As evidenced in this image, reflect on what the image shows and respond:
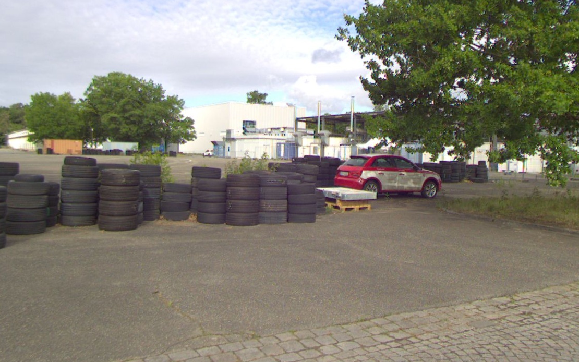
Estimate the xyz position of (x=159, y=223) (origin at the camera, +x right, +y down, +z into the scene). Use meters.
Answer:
(-2.36, 0.74, 9.36)

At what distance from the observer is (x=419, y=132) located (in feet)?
43.1

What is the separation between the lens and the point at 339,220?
1042cm

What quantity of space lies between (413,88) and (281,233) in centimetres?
685

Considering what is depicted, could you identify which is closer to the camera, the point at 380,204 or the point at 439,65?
the point at 439,65

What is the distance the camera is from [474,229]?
9859 mm

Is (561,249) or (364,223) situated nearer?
(561,249)

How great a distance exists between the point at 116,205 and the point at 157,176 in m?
2.01

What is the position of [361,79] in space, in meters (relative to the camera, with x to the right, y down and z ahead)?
(2.00, -2.72, 14.24)

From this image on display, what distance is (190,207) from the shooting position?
11.1 metres

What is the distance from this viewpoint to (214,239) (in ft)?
26.5

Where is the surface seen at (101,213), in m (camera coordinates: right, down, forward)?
(-3.29, 0.53, 8.96)

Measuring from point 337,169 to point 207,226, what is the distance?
889 cm

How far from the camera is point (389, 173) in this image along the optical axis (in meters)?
17.2

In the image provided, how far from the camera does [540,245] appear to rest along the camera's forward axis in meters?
8.48

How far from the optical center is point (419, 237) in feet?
29.2

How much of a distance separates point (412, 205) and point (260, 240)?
7104 mm

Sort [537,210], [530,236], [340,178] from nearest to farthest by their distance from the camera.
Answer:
[530,236]
[537,210]
[340,178]

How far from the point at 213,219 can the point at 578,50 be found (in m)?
9.57

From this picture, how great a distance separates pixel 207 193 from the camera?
10456 millimetres

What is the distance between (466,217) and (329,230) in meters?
4.20

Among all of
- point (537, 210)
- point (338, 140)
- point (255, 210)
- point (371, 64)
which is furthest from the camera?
point (338, 140)

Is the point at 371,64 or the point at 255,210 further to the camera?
the point at 371,64
